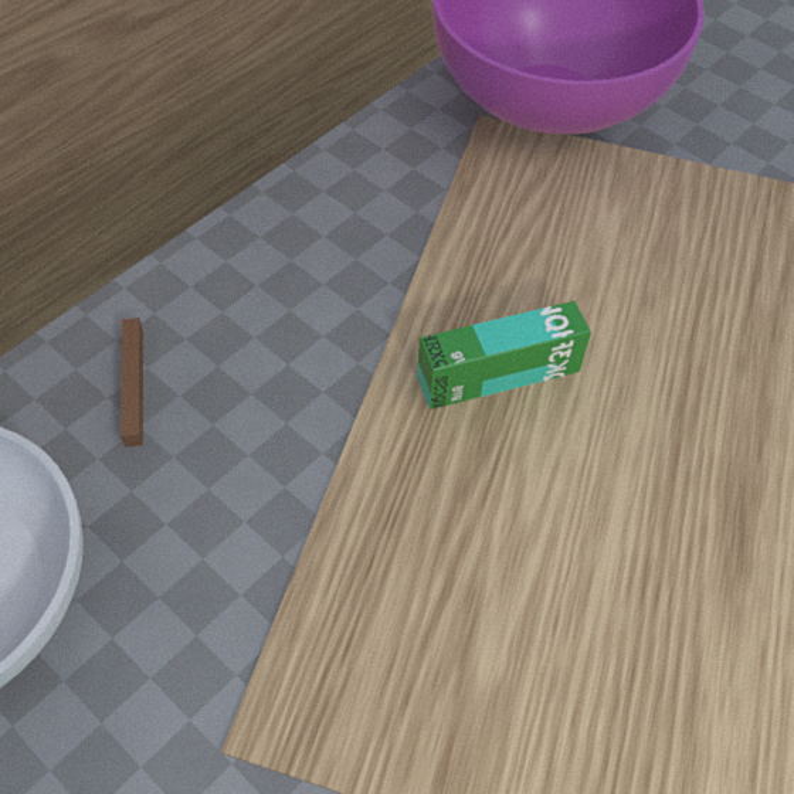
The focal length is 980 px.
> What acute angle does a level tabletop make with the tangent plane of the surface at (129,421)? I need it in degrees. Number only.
0
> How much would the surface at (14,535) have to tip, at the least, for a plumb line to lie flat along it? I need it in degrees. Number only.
90
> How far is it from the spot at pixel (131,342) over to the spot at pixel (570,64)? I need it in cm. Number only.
37.3
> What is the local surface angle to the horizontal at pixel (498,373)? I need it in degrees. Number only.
90
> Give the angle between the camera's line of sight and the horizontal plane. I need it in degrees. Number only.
56
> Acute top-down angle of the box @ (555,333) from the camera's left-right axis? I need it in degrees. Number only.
17
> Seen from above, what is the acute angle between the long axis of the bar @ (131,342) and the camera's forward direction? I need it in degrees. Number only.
10
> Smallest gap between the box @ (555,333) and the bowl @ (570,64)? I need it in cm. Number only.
13.3
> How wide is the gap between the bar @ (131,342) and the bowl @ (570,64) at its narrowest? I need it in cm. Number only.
24.7
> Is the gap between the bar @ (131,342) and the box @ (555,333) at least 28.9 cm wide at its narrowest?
No.
